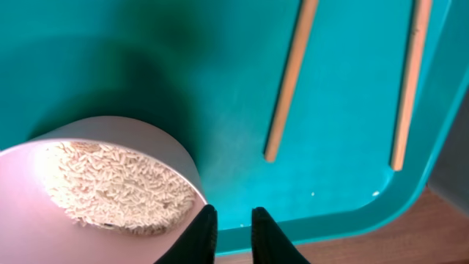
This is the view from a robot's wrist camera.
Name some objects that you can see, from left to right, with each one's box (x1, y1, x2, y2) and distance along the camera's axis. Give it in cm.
1. teal tray: [0, 0, 469, 254], 13.6 cm
2. pink bowl: [0, 117, 207, 264], 14.5 cm
3. white rice: [44, 142, 196, 235], 14.9 cm
4. wooden chopstick: [265, 0, 318, 162], 16.0 cm
5. wooden chopstick: [391, 0, 432, 171], 16.9 cm

